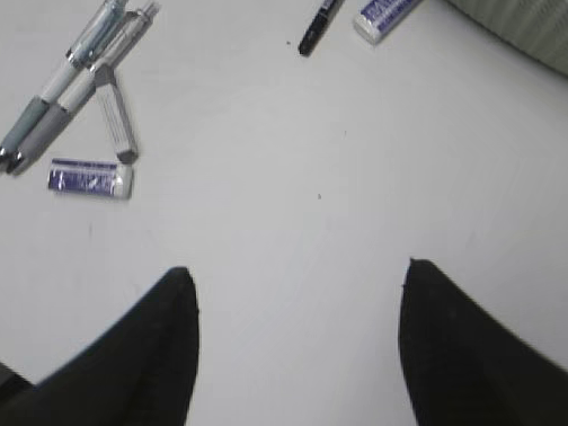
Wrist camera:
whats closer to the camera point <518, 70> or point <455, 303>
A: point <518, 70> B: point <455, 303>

B: point <455, 303>

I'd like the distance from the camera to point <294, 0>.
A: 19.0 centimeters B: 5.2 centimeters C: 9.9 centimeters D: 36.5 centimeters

D: 36.5 centimeters

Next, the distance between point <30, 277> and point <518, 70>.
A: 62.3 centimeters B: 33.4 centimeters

B: 33.4 centimeters

